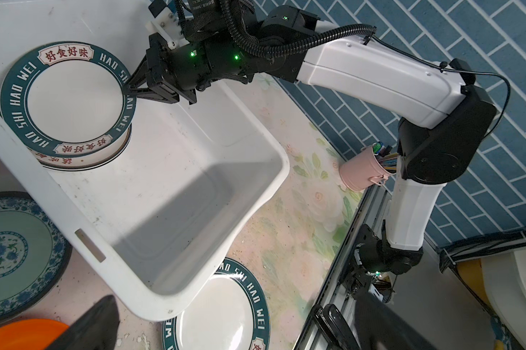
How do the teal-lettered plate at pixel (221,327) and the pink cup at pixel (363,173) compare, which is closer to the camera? The teal-lettered plate.
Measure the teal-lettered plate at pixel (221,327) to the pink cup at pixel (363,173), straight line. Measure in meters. Best guess: 0.525 m.
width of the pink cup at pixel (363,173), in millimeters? 108 mm or so.
